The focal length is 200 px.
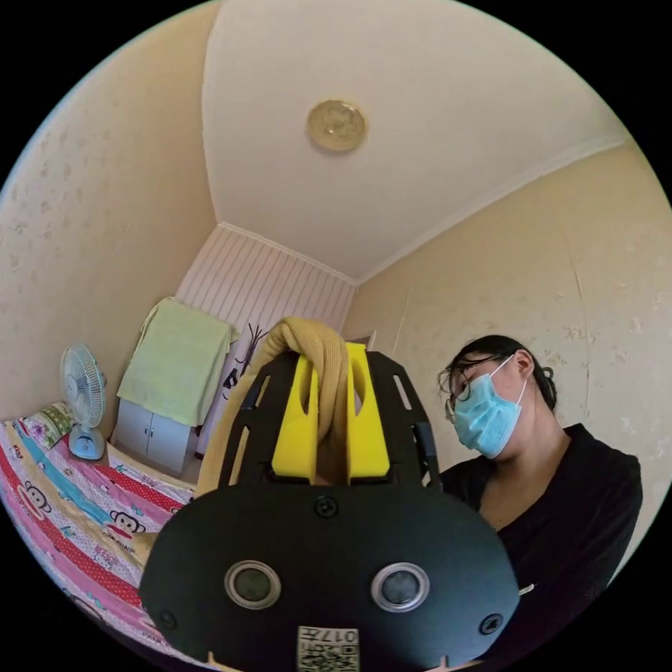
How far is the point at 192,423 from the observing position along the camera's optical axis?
1.267 meters

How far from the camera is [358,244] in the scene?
1.901 m

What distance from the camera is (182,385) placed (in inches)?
51.12

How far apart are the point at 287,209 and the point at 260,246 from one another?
65.9 cm

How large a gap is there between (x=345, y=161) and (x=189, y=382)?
1950 millimetres

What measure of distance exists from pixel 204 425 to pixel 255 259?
1.760m

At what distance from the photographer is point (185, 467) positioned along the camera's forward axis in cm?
116.7

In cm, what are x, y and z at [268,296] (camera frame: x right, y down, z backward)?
(-72.2, -42.5, -209.6)

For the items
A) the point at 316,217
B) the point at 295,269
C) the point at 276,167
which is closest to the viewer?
the point at 276,167

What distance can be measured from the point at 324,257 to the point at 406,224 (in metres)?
1.056

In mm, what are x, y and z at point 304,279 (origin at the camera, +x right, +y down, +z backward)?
(-364, -652, -2310)

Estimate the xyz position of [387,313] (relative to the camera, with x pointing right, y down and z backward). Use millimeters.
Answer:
(433, -195, -1699)

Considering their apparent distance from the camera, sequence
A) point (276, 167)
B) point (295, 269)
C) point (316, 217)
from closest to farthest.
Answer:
point (276, 167)
point (316, 217)
point (295, 269)

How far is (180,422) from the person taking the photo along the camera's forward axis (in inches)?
48.16

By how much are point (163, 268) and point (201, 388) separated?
3.401 feet

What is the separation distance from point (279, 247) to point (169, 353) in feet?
5.341

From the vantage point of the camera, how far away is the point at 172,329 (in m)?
1.347

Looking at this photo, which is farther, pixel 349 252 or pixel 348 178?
pixel 349 252

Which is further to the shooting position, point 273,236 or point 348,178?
point 273,236

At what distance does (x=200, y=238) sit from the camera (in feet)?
5.564

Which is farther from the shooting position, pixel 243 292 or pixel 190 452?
pixel 243 292

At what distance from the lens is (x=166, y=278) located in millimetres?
1386

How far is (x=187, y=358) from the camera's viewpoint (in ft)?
4.487
